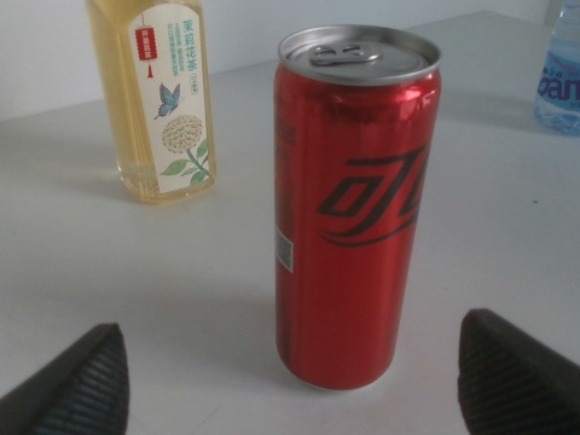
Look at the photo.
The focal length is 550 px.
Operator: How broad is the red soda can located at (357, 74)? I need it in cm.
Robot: Approximately 5.2 cm
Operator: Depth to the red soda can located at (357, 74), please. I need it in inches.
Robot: Approximately 6.6 in
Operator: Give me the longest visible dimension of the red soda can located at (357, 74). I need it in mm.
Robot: Approximately 154 mm
